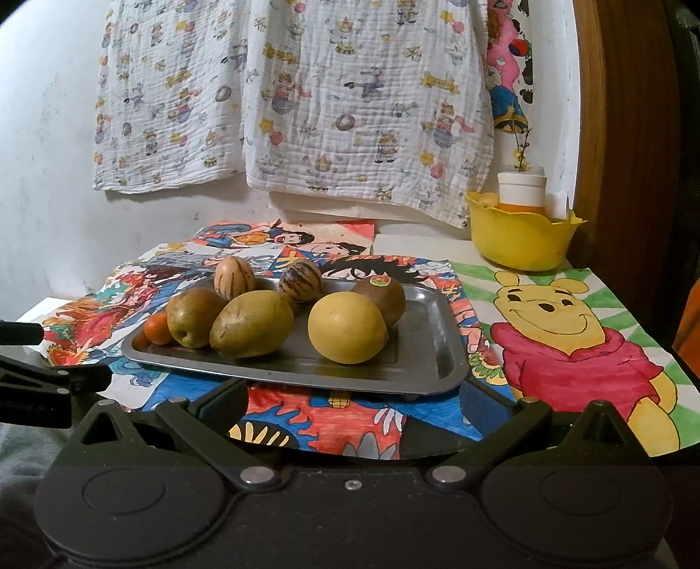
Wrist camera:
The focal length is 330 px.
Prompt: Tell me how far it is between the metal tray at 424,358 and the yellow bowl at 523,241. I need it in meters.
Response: Approximately 0.28 m.

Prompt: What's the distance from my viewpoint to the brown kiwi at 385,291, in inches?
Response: Approximately 11 in.

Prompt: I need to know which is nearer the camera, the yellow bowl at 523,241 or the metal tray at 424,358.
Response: The metal tray.

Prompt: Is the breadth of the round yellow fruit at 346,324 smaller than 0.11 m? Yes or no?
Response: Yes.

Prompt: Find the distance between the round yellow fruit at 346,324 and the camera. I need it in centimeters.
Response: Approximately 24 cm.

